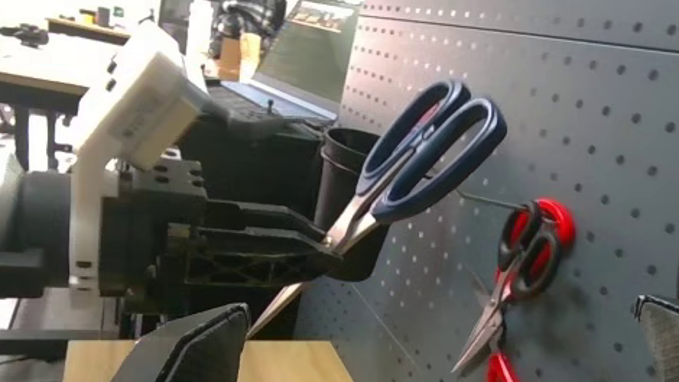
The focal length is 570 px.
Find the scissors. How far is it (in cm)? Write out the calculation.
Position in the image: (396, 188)
Opposite edges: (331, 248), (480, 99)
Span in the image = √((480 - 331)² + (248 - 99)²) = 211 px
True span ≈ 10.2 cm
Distance from the camera = focal length × true span / span in the image = 570 × 10.2 / 211 = 27.6 cm
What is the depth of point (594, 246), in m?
0.33
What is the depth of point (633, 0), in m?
0.32
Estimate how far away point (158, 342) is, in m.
0.08
